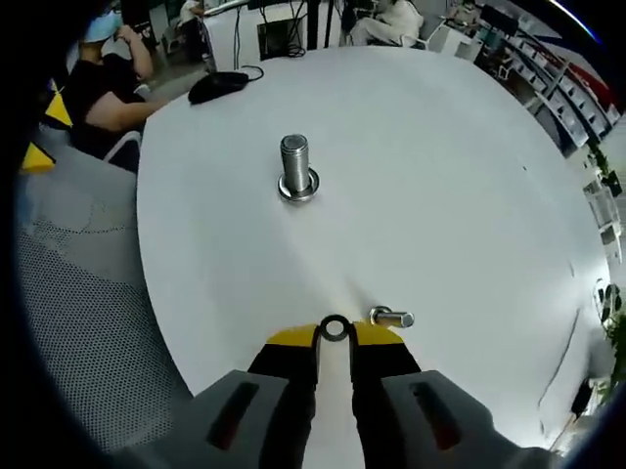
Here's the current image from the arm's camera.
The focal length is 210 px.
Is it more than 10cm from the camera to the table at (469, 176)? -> Yes
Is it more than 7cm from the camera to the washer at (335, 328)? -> Yes
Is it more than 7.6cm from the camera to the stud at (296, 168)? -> Yes
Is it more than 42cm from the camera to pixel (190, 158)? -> No
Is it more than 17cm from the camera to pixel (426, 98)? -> Yes
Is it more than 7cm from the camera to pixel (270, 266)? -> Yes
